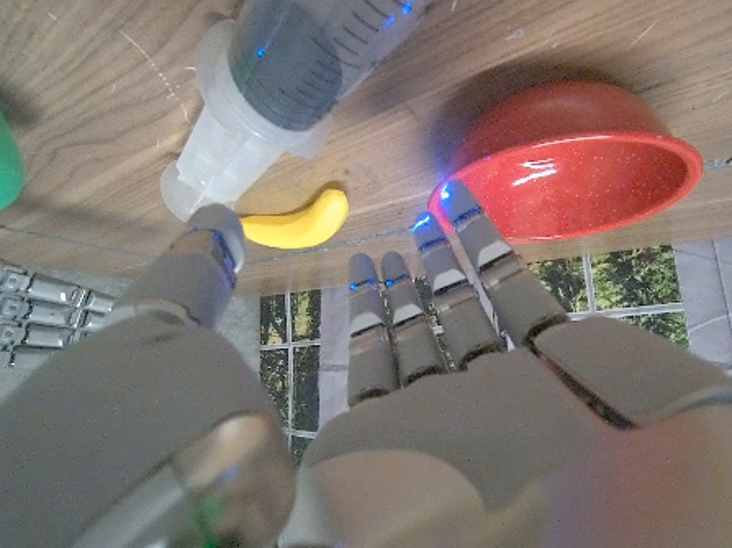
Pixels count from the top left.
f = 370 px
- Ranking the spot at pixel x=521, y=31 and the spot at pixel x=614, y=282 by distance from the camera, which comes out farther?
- The spot at pixel x=614, y=282.
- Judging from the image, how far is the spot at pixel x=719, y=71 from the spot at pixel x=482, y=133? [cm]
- 13.7 centimetres.
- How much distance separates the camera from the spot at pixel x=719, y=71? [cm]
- 18.4 centimetres.
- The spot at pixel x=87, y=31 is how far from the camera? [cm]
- 20.2 centimetres.
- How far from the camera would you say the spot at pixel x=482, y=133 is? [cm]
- 19.8 centimetres.
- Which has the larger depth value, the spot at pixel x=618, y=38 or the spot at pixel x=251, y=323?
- The spot at pixel x=251, y=323.
